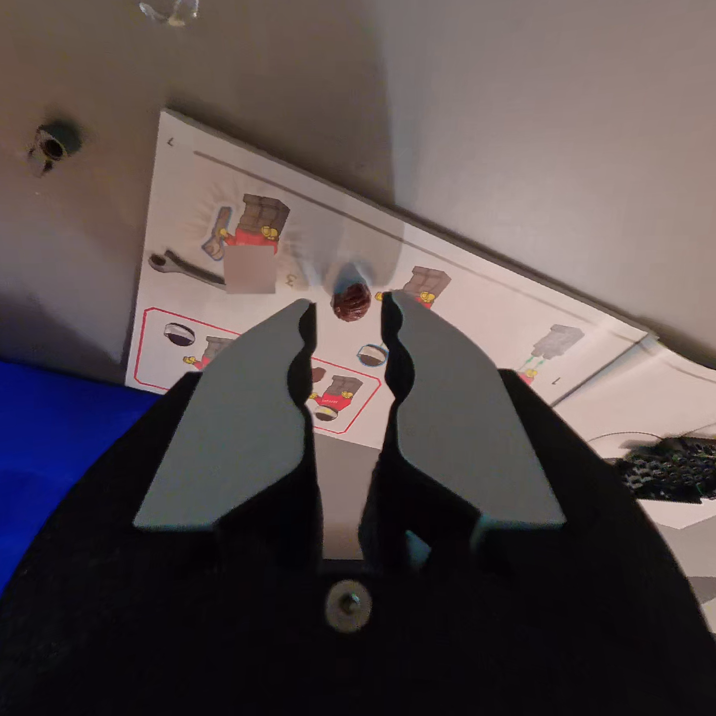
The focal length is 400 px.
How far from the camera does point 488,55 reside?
9.8 centimetres

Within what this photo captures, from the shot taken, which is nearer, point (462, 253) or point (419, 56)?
point (419, 56)

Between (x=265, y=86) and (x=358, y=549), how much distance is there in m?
0.339

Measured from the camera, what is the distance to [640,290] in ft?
0.496

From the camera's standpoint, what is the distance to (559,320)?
0.158 meters

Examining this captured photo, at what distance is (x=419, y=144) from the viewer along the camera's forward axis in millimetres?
114

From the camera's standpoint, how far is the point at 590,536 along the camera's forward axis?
2.48 inches

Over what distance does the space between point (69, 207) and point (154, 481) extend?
11.1 cm

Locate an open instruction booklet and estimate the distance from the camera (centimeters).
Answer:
[523, 318], 15.7 centimeters

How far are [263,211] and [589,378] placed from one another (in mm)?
155

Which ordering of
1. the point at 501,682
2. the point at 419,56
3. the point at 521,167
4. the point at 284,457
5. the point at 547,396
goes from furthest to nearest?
the point at 547,396 > the point at 521,167 > the point at 419,56 > the point at 284,457 > the point at 501,682

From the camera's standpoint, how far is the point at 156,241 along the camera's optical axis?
13.5cm

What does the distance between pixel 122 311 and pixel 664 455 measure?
273mm

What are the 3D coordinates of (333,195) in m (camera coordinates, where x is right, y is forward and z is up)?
(-0.008, 0.122, 0.052)

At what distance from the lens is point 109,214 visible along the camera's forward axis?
131 mm

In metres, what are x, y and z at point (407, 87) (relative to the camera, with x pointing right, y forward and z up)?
(0.013, 0.103, 0.074)

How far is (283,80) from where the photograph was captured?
102 mm

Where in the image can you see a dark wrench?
(183, 264)

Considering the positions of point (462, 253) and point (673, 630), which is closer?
point (673, 630)
